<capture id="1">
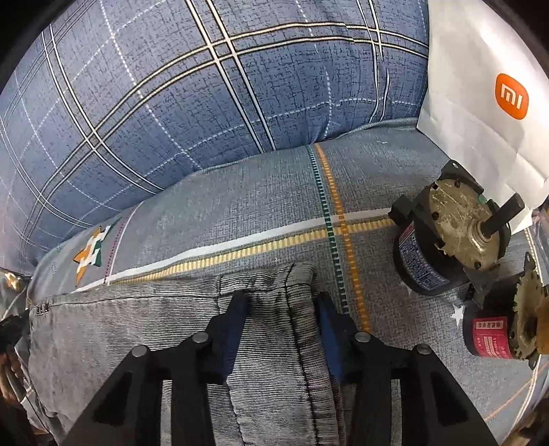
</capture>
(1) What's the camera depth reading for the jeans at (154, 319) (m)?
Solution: approximately 0.133 m
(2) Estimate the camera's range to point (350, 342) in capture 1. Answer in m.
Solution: approximately 0.077 m
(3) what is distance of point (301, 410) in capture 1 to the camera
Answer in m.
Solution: approximately 0.091 m
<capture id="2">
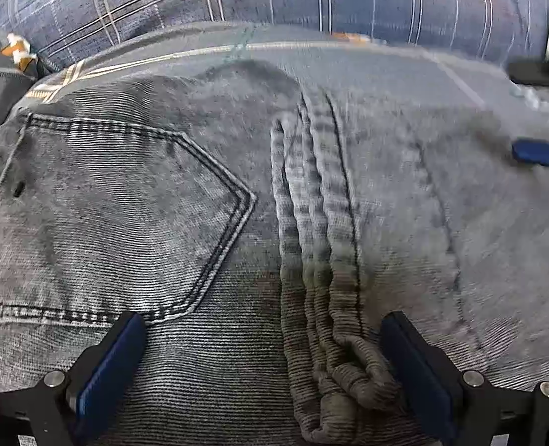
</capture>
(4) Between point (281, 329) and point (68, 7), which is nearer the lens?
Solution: point (281, 329)
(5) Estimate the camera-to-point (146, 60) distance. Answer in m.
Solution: approximately 0.277 m
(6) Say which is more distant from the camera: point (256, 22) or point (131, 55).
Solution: point (256, 22)
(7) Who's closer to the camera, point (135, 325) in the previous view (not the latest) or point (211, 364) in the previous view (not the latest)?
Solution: point (211, 364) in the previous view (not the latest)
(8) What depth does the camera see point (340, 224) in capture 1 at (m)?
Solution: approximately 0.138 m
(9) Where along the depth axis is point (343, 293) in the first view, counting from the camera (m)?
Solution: approximately 0.117 m
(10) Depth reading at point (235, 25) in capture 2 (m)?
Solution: approximately 0.326 m
